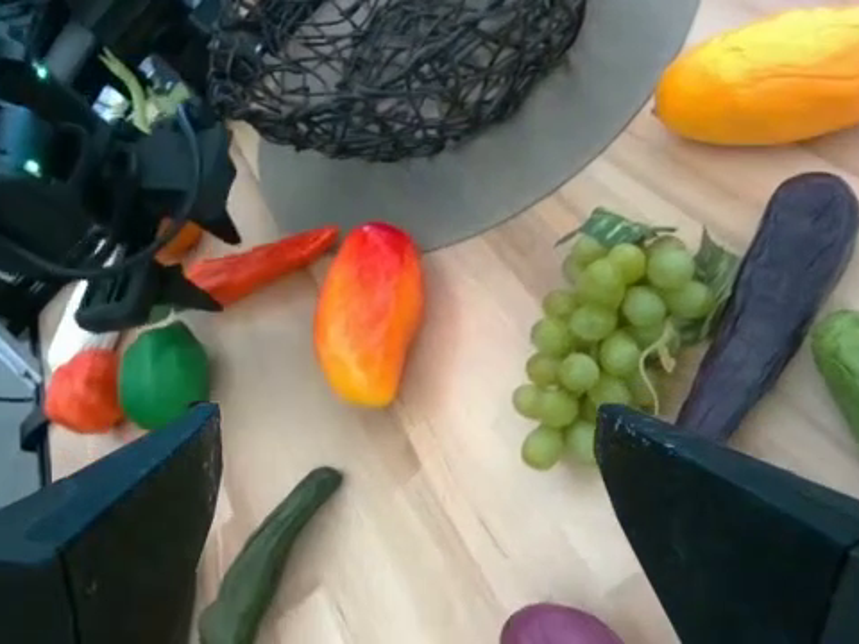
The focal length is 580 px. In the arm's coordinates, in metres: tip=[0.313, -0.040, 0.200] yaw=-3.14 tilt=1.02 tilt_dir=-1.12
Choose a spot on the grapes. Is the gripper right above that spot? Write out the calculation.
Grapes: pixel (609, 349)
Going straight down, the gripper lands at: (654, 555)
Error right in the picture ≈ 0.008 m, after correcting for the viewing angle (in raw pixels, the point is left of the landing spot)
Error up in the picture ≈ 0.083 m
Picture right, in the arm's axes = (cos(yaw), sin(yaw)) = (cos(-3.14), sin(-3.14)) = (-1.000, -0.002)
Picture up, in the arm's axes = (-sin(yaw), cos(yaw)) = (0.002, -1.000)
Move = error right × picture right + error up × picture up = 0.008 × (-1.000, -0.002) + 0.083 × (0.002, -1.000) = (-0.008, -0.083) m
New position = tip + move = (0.313, -0.040) + (-0.008, -0.083) = (0.305, -0.123) m
Length of the move = √((-0.008)² + (-0.083)²) = 0.083 m
Lined up (within 0.02 m)? 0.083 ≥ 0.02, so no
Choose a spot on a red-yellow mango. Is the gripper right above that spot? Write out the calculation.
Red-yellow mango: pixel (367, 313)
Going straight down, the gripper lands at: (654, 555)
Error right in the picture ≈ -0.115 m
Error up in the picture ≈ 0.135 m
Picture right, in the arm's axes = (cos(yaw), sin(yaw)) = (cos(-3.14), sin(-3.14)) = (-1.000, -0.002)
Picture up, in the arm's axes = (-sin(yaw), cos(yaw)) = (0.002, -1.000)
Move = error right × picture right + error up × picture up = -0.115 × (-1.000, -0.002) + 0.135 × (0.002, -1.000) = (0.115, -0.135) m
New position = tip + move = (0.313, -0.040) + (0.115, -0.135) = (0.428, -0.175) m
Length of the move = √(0.115² + (-0.135)²) = 0.177 m
Lined up (within 0.02 m)? 0.177 ≥ 0.02, so no
